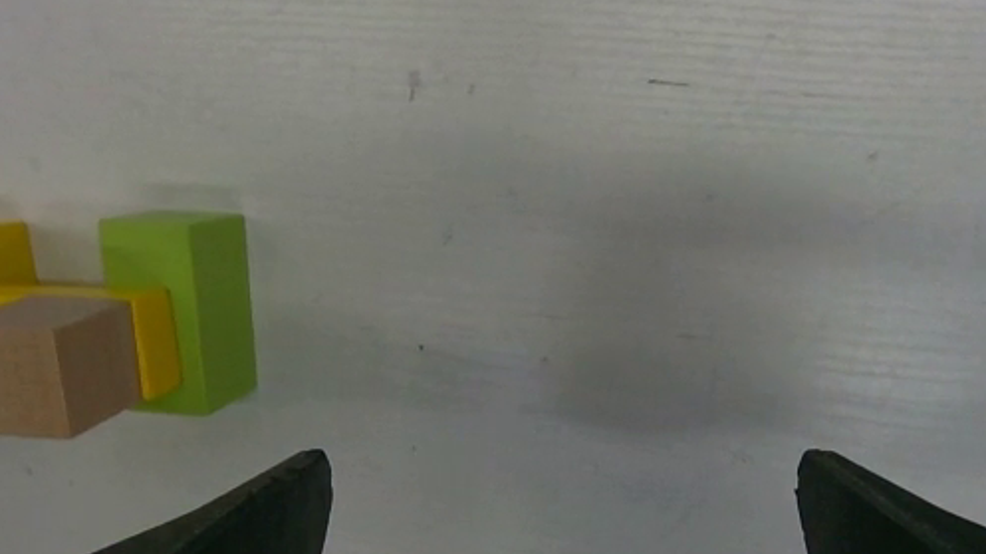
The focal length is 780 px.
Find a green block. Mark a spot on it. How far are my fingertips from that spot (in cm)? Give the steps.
Where the fingertips would meet: pixel (568, 452), depth ≈ 14.9 cm
Green block: pixel (191, 255), depth ≈ 18.7 cm
Ahead = object depth - fingertip depth = 18.7 - 14.9 = 3.8 cm
Right of the fingertips ≈ -9.1 cm
Down from the fingertips ≈ -4.3 cm
Straight-line distance = √(ahead² + right² + down²) = √(3.8² + (-9.1)² + (-4.3)²) = 10.8 cm
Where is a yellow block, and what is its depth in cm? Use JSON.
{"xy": [159, 320], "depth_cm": 18.5}
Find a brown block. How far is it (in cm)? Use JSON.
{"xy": [46, 364], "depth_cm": 15.9}
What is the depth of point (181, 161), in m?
0.204
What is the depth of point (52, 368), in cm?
16.0
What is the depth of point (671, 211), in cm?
19.2
